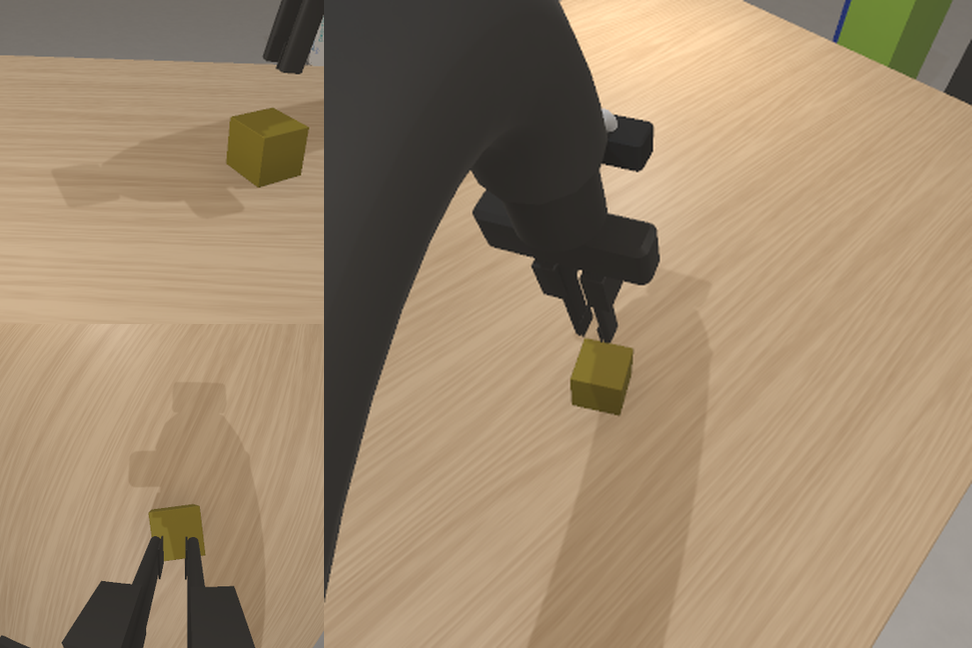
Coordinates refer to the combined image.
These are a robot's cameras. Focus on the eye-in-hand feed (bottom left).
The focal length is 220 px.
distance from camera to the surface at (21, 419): 10.6 inches
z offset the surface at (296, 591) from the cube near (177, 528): 1.7 inches
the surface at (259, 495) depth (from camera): 10.2 inches
